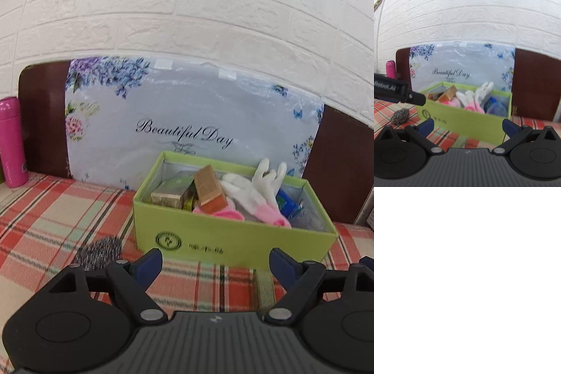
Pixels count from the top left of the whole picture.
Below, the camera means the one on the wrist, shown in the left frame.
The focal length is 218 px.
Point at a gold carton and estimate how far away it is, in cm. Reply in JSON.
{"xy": [210, 189], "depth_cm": 28.8}
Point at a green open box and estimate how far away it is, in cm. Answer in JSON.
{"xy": [233, 237], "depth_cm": 26.8}
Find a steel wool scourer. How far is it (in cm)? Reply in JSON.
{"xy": [100, 253], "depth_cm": 22.6}
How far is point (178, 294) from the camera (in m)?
0.250
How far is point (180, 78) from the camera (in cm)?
31.6
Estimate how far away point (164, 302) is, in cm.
23.5
